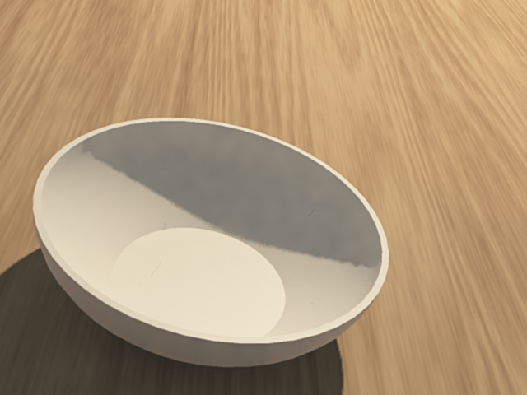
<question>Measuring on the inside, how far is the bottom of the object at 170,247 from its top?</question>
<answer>0.036 metres</answer>
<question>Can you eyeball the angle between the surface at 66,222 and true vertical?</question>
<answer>39°</answer>
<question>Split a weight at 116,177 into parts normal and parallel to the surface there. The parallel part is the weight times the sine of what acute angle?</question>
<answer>53°</answer>
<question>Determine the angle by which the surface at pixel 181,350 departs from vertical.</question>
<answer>19°</answer>
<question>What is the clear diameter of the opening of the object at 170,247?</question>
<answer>0.125 metres</answer>
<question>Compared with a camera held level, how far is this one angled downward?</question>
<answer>34°</answer>
